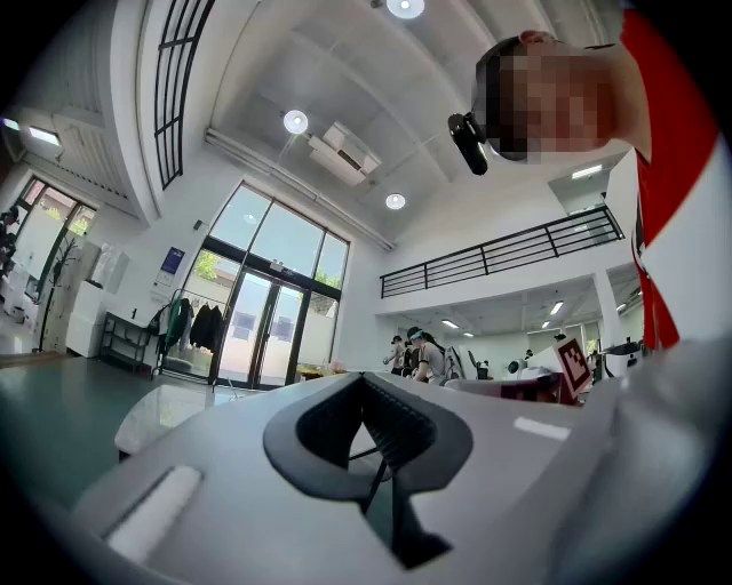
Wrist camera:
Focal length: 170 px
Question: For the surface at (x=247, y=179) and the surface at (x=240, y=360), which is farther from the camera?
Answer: The surface at (x=247, y=179)

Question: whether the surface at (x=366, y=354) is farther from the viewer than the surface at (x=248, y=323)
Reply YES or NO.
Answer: YES

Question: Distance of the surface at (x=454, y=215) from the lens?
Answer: 4.40 m

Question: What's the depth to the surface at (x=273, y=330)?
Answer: 3.44 m

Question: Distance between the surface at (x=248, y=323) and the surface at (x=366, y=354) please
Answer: 3.10 m

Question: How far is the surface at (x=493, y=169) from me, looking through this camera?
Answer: 3.73 m

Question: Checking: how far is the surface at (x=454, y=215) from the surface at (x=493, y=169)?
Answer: 1.96 m

